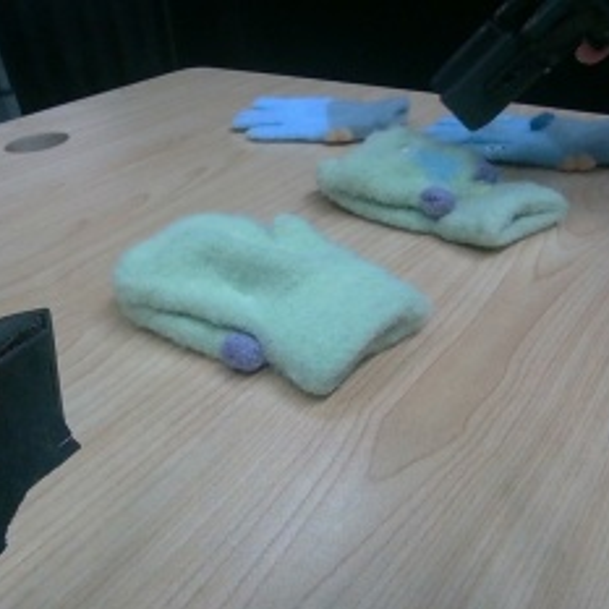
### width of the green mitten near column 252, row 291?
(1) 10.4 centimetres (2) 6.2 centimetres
1

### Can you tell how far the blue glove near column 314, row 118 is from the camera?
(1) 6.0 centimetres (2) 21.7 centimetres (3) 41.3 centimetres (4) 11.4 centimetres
3

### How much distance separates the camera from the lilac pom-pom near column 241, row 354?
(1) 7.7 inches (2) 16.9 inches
1

